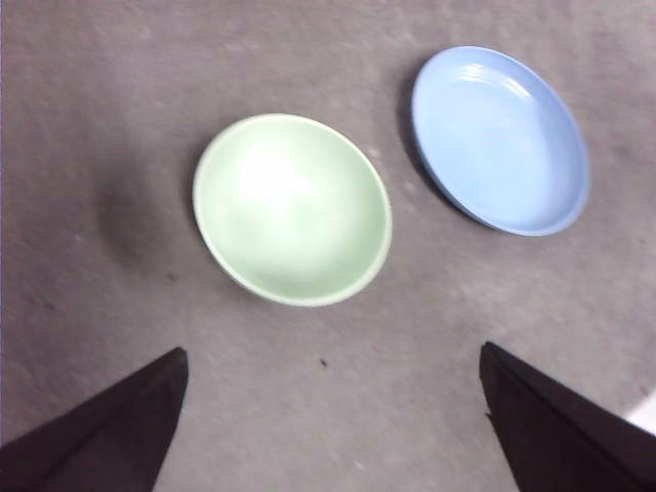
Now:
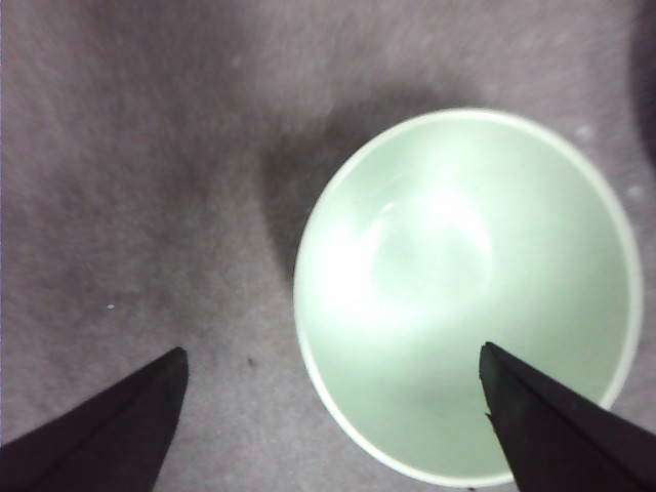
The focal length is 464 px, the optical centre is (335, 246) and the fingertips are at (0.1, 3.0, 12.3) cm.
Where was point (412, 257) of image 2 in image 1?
[268, 213]
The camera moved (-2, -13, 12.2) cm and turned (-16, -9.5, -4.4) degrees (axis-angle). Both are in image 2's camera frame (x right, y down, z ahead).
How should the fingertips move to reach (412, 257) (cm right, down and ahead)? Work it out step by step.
In image 1: (268, 213)
Lens distortion: small
Corrected for the turn = (268, 213) rotated by (16, 9.5, 4.4) degrees = (352, 75)
Shift in y = 75 - 257 = -182 px
Pixels from centre = 75 - 246 = -171 px
Depth = (focal length * move down - pixels from centre * move ahead) / shift = (464 * (-13) - (-171) * 12.2) / (-182) = (-6032 - (-2086.2)) / (-182) = -3945.8 / (-182) = 21.7 cm
Right of the camera = (x - centre x) * depth / focal length = (412 - 335) * 21.7 / 464 = 3.6 cm
Down from the camera = (y - centre y) * depth / focal length = (257 - 246) * 21.7 / 464 = 0.5 cm
Offset = (right, down, depth) - fingertips = (3.6, 0.5, 21.7) - (0.1, 3.0, 12.3) = (3.5, -2.5, 9.4) cm
Would the fingertips close on that exact spot? no
